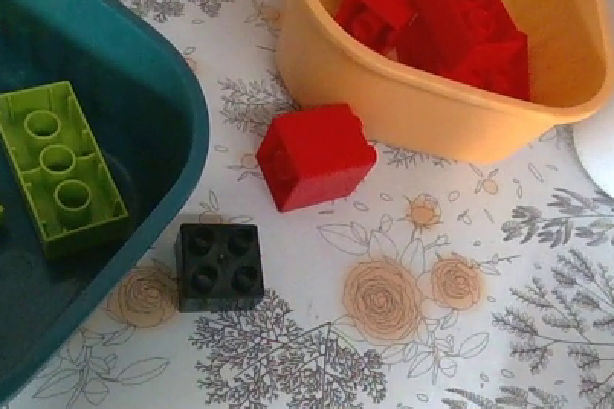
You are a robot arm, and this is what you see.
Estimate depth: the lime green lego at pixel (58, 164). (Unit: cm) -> 23
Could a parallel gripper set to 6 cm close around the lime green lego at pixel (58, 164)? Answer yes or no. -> yes
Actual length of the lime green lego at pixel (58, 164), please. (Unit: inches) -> 3
